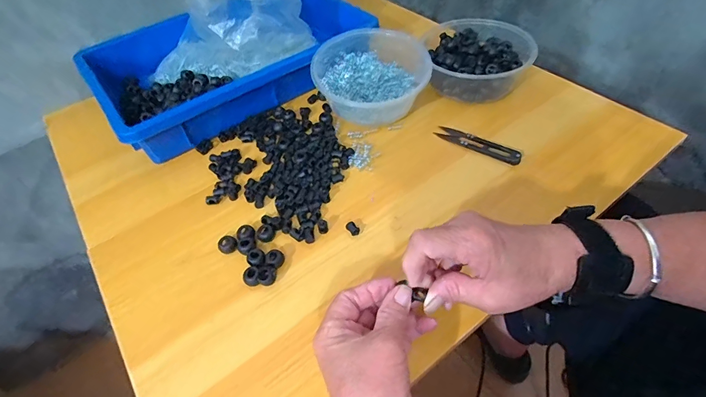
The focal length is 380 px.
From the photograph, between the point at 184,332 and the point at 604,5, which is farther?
the point at 604,5

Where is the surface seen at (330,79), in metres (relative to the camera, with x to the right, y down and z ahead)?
(-0.028, -0.148, 0.477)

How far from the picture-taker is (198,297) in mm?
342

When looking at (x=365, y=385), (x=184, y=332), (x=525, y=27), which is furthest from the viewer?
(x=525, y=27)

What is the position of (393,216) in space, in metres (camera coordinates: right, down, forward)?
(0.041, 0.018, 0.392)

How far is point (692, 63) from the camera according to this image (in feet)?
2.543

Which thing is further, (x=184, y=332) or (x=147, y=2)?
(x=147, y=2)

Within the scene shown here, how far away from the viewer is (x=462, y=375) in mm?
743

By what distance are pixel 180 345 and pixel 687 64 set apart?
1.029 meters

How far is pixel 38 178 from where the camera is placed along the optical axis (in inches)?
24.20

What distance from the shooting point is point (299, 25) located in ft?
1.818

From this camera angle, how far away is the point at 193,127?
0.476 m

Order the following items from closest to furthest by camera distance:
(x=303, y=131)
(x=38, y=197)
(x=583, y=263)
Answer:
(x=583, y=263) → (x=303, y=131) → (x=38, y=197)

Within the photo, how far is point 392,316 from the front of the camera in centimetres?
26.6

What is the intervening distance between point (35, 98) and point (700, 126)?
114.2 cm

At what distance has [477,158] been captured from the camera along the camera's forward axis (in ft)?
1.432

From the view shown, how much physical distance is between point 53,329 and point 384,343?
833mm

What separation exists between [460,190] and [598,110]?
22.2 centimetres

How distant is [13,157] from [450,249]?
2.186 feet

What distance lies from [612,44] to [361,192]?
774 millimetres

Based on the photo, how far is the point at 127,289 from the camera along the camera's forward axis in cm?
35.6

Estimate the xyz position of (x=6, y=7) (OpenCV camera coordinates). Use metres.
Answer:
(-0.431, -0.237, 0.477)

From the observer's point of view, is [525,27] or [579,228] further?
[525,27]
